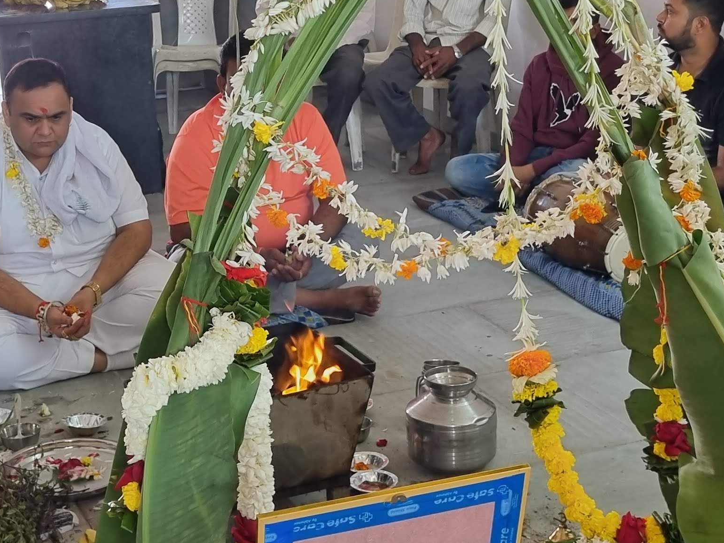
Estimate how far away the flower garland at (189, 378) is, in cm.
187.0
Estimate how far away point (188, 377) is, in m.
1.805
